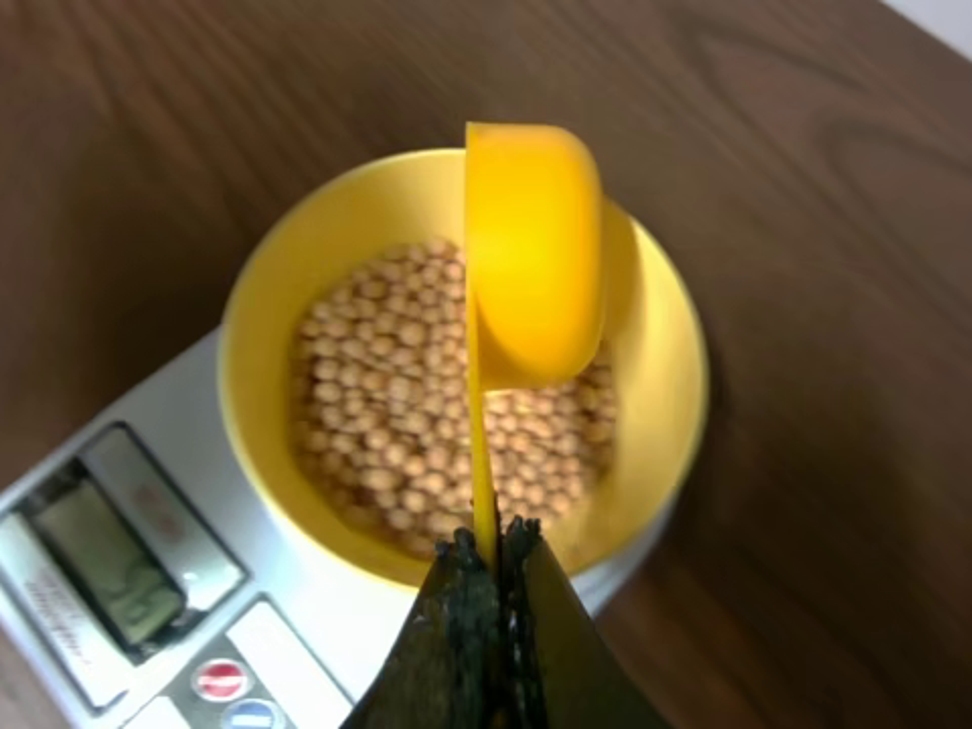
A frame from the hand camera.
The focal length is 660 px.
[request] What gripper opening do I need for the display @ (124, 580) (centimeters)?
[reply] 2.0 centimeters.
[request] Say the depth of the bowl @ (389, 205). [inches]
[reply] 7.7 inches.
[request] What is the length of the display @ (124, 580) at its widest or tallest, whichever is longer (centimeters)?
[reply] 5.1 centimeters.
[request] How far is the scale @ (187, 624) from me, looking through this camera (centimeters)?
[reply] 19.0 centimeters.
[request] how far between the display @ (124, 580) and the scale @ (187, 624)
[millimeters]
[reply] 24 millimeters.
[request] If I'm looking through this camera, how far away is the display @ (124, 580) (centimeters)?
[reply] 19.4 centimeters.
